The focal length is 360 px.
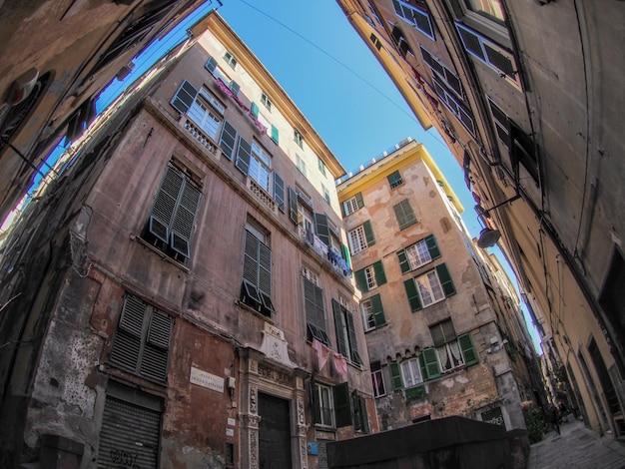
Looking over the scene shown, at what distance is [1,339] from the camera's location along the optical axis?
523cm

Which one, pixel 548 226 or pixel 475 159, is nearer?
pixel 548 226

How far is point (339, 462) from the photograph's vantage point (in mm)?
3139

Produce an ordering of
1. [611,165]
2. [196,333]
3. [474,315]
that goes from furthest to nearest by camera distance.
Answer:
[474,315]
[196,333]
[611,165]

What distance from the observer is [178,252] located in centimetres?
712

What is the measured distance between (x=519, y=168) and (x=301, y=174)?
31.7ft

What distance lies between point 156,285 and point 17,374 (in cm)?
236

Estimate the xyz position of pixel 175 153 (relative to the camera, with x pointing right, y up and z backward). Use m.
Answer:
(-3.33, 1.97, -8.62)

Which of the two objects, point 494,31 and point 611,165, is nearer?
point 611,165

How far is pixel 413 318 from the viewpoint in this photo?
57.5 feet

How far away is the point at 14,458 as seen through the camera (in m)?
3.82

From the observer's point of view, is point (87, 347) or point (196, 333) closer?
point (87, 347)

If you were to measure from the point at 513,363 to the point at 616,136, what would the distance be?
49.5 feet

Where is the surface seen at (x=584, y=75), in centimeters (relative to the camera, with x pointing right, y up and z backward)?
(244, 143, -319)

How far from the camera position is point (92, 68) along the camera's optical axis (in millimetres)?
7375

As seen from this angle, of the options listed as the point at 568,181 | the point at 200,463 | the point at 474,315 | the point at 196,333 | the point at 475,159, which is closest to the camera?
the point at 568,181

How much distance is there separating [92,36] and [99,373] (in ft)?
17.8

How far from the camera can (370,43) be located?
18.1 meters

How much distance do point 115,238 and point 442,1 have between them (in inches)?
279

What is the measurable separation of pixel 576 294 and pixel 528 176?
266 cm

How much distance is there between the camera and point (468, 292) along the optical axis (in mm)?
16453

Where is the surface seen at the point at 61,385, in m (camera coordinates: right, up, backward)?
(-3.18, -1.91, -4.50)

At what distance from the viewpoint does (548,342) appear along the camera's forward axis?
3559 cm
